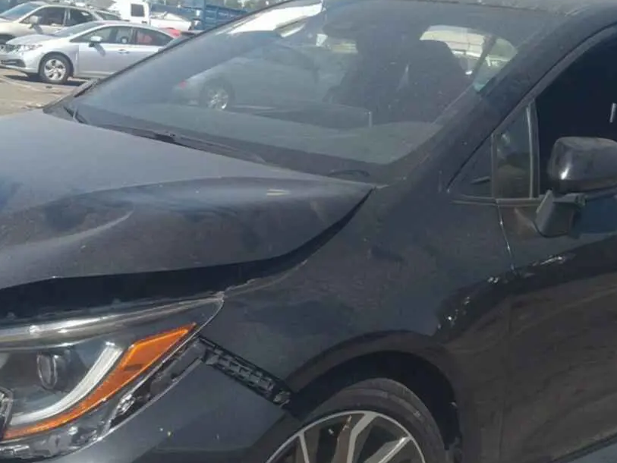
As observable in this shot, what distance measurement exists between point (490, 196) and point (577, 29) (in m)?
0.77

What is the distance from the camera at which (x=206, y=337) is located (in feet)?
8.32

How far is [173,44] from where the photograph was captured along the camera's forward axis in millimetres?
4758

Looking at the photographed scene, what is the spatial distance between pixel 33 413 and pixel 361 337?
0.81 m

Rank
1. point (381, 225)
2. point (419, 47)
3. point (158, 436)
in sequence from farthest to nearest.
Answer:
point (419, 47)
point (381, 225)
point (158, 436)

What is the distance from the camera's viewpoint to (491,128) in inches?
130

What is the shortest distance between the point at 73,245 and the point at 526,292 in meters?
1.33

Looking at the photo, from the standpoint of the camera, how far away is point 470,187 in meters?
3.21

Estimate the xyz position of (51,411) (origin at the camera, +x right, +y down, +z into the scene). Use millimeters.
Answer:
(-536, 376, 2379)

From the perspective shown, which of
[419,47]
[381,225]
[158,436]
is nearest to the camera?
[158,436]

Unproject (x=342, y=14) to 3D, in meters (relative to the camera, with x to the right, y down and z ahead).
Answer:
(0.12, -0.77, 4.19)

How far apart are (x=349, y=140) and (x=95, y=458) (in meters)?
1.38

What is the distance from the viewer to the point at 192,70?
13.8ft

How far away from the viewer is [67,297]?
248 cm

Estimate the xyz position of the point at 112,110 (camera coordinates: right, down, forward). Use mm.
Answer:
(-666, -409, 3951)

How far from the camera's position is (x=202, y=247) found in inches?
104

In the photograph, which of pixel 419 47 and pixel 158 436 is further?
pixel 419 47

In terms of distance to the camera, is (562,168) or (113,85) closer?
(562,168)

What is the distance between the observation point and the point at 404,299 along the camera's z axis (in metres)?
2.89

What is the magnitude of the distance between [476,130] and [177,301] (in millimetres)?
1144

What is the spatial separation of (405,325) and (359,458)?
361 millimetres

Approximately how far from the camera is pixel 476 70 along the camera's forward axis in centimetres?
354

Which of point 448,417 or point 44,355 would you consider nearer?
point 44,355
